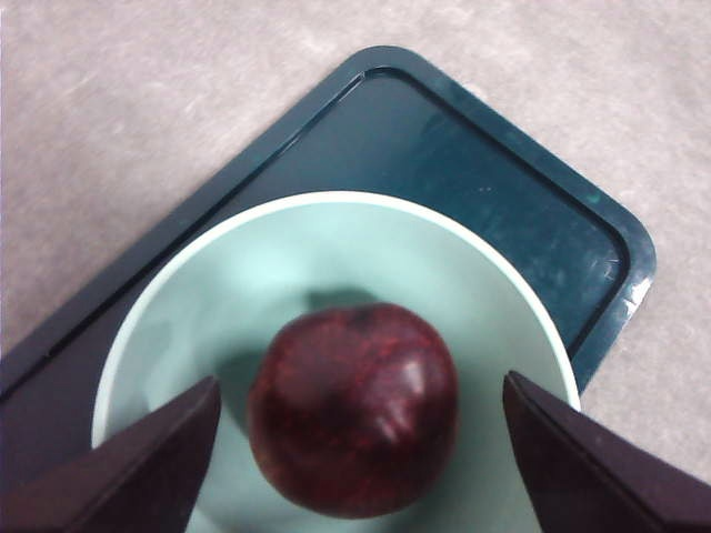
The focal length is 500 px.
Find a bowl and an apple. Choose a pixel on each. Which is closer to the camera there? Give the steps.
Bowl: at (292, 255), depth ~ 16.8 cm
Apple: at (351, 404), depth ~ 12.8 cm
Comparison: 12.8 < 16.8
Closer to the camera: apple
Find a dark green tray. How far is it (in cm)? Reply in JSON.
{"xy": [389, 127], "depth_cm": 22.6}
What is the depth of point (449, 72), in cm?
24.5
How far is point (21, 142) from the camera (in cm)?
20.7
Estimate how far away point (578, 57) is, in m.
0.26
